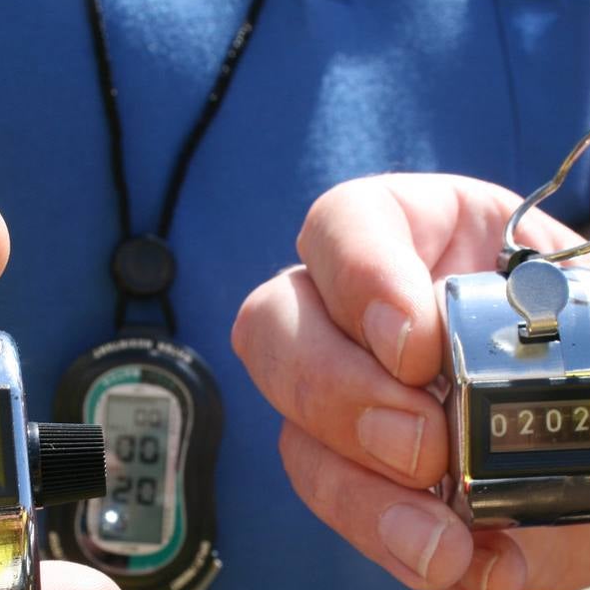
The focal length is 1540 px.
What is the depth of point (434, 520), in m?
0.295
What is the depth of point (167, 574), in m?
0.348
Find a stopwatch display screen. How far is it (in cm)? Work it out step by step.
Pixel: (136, 467)
Endpoints: (132, 542), (139, 394)
Size in pixels = √((139 − 132)² + (542 − 394)²) = 148 px
Real size ≈ 3.4 cm
Depth = focal length × real size / size in pixels = 1540 × 3.4 / 148 = 35.4 cm
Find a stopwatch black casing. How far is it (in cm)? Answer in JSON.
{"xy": [144, 467], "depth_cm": 35.4}
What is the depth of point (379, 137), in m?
0.358
